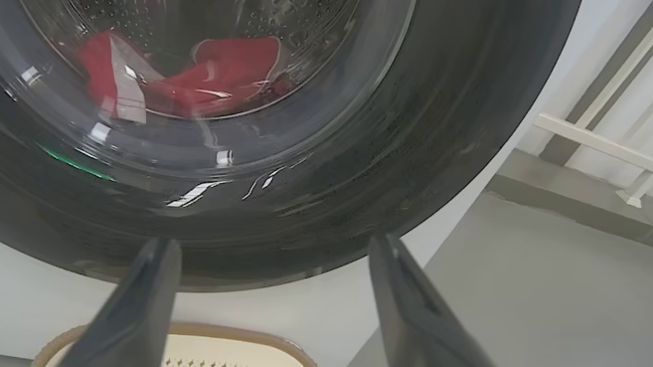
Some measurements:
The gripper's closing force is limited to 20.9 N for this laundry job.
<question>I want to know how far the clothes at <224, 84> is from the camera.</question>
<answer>43.1 cm</answer>
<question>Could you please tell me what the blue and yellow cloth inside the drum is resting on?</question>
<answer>The cloth is actually red and white; it rests in the metal drum.</answer>
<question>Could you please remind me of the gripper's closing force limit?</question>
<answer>20.9 N</answer>
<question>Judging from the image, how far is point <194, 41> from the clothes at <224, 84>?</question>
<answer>4.6 cm</answer>
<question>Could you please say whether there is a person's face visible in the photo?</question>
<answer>No, there isn't.</answer>
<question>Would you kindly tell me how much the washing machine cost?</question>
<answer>Sorry, the photo can't show its price.</answer>
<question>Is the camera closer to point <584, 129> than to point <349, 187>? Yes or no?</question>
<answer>No</answer>
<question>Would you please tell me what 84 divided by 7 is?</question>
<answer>12</answer>
